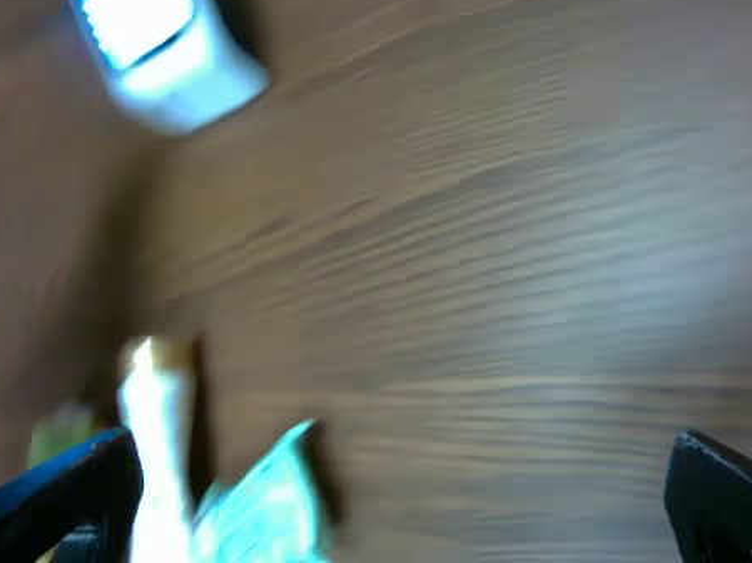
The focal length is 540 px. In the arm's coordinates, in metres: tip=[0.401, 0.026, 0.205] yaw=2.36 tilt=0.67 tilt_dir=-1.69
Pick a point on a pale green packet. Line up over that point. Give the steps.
Pale green packet: at (259, 520)
Going straight down, the gripper lands at: (578, 356)
Gap right in the picture ≈ -0.188 m
Gap up in the picture ≈ -0.107 m
Picture right, in the arm's axes = (cos(yaw), sin(yaw)) = (cos(2.36), sin(2.36)) = (-0.710, 0.704)
Picture up, in the arm's axes = (-sin(yaw), cos(yaw)) = (-0.704, -0.710)
Move = gap right × picture right + gap up × picture up = -0.188 × (-0.710, 0.704) + (-0.107) × (-0.704, -0.710) = (0.209, -0.056) m
New position = tip + move = (0.401, 0.026) + (0.209, -0.056) = (0.610, -0.030) m
Distance to move = √(0.209² + (-0.056)²) = 0.216 m
Lined up before the move (within 0.02 m)? 0.216 ≥ 0.02, so no
